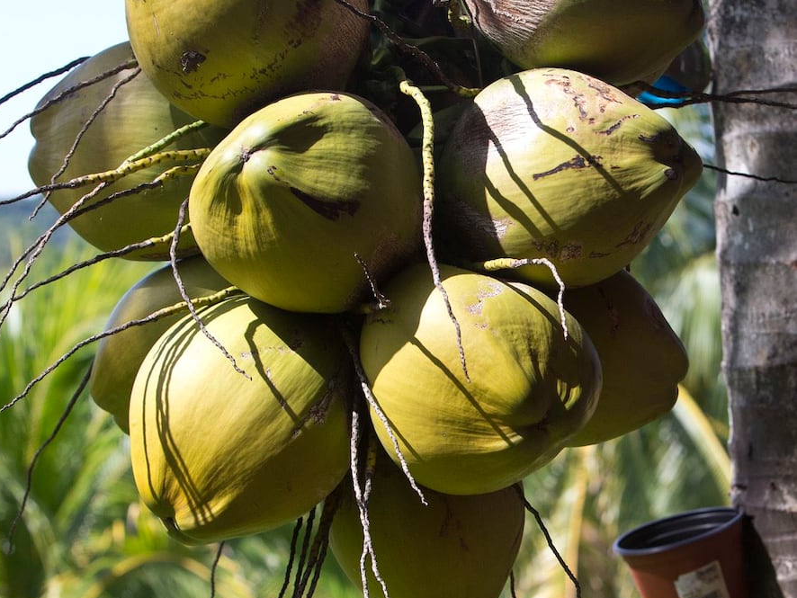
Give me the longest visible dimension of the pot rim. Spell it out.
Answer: Sixteen centimetres.
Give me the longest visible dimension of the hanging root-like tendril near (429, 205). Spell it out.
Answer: Twenty-four centimetres.
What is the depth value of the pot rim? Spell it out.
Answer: One hundred eighty centimetres.
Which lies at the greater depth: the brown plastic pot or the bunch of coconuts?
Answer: The brown plastic pot.
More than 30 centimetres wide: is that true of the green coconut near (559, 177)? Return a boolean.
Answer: False
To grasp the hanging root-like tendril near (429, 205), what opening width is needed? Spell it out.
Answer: One centimetre.
